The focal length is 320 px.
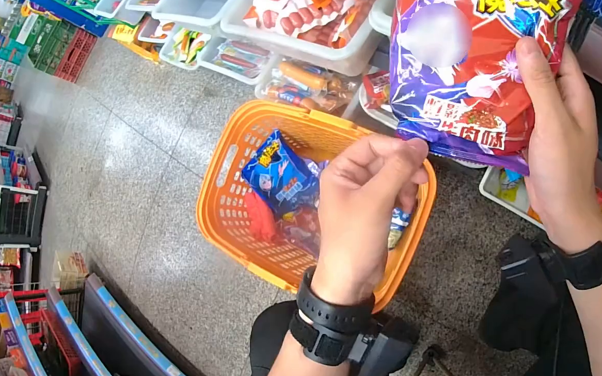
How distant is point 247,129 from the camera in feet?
2.233

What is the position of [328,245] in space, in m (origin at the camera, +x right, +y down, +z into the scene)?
(0.020, 0.042, 0.229)

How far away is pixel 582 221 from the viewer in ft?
0.468

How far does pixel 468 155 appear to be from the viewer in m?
0.204

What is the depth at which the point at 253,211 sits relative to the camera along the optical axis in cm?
73.9

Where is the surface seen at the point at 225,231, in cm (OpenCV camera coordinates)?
(-16.4, 9.0, 66.4)

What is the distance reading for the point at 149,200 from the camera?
1.105 m

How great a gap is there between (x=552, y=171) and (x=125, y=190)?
4.474 ft

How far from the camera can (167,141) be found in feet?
3.632

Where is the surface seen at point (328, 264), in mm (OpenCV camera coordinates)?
(19, 56, 228)

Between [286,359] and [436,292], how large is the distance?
1.835ft

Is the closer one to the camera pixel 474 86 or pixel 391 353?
pixel 474 86

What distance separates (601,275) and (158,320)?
4.096 feet

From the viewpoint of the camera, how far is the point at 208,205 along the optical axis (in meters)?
0.663

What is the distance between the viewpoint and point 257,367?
0.350m

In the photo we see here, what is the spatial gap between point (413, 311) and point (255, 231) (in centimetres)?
42.7

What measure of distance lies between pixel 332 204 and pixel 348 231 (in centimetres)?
2.7

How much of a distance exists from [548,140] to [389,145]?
11.8cm

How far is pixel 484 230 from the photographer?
0.656 m
